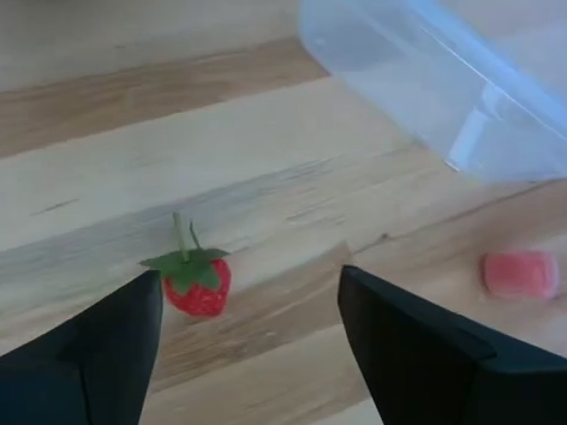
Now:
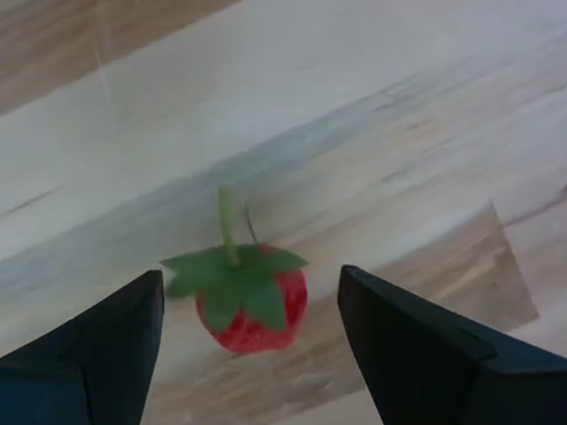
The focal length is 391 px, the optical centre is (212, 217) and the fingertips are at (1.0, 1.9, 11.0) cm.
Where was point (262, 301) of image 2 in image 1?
[207, 277]
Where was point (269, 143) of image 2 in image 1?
[219, 189]
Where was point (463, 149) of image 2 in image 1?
[332, 207]
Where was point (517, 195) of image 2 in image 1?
[358, 237]
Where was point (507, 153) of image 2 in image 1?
[355, 212]
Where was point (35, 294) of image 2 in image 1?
[51, 270]
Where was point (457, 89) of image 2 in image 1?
[333, 172]
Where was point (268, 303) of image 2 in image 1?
[212, 282]
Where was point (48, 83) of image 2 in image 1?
[84, 130]
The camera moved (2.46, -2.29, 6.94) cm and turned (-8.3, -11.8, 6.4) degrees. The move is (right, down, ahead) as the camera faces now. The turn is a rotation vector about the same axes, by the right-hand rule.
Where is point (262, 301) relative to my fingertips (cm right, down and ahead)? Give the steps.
Same point in image 1: (207, 277)
Lens distortion: small
Without the rotation = (207, 277) rotated by (8.3, 11.8, -6.4) degrees = (292, 216)
Shift in y = 216 - 301 = -85 px
Pixels from centre = 216 - 217 = -1 px
Depth = (focal length * move down - pixels from centre * move ahead) / shift = (391 * (-2.29) - (-1) * 6.94) / (-85) = (-895.39 - (-6.94)) / (-85) = -888.45 / (-85) = 10.5 cm
Right of the camera = (x - centre x) * depth / focal length = (262 - 212) * 10.5 / 391 = 1.3 cm
Down from the camera = (y - centre y) * depth / focal length = (301 - 217) * 10.5 / 391 = 2.3 cm
From the fingertips = (right, down, depth) - fingertips = (1.3, 2.3, 10.5) - (1.0, 1.9, 11.0) = (0.3, 0.4, -0.5) cm
Between the fingers? yes
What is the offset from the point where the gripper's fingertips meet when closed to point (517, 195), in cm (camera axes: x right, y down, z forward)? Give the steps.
Same point in image 1: (358, 237)
Lens distortion: small
Without the rotation = (358, 237) rotated by (8.3, 11.8, -6.4) degrees = (458, 156)
Shift in x = 458 - 517 = -59 px
Pixels from centre = 458 - 212 = 246 px
Depth = (focal length * move right - pixels from centre * move ahead) / shift = (391 * 2.46 - 246 * 6.94) / (-59) = (961.86 - 1707.24) / (-59) = -745.38 / (-59) = 12.6 cm
Right of the camera = (x - centre x) * depth / focal length = (517 - 212) * 12.6 / 391 = 9.8 cm
Down from the camera = (y - centre y) * depth / focal length = (195 - 217) * 12.6 / 391 = -0.7 cm
From the fingertips = (right, down, depth) - fingertips = (9.8, -0.7, 12.6) - (1.0, 1.9, 11.0) = (8.8, -2.6, 1.6) cm
Between the fingers? no
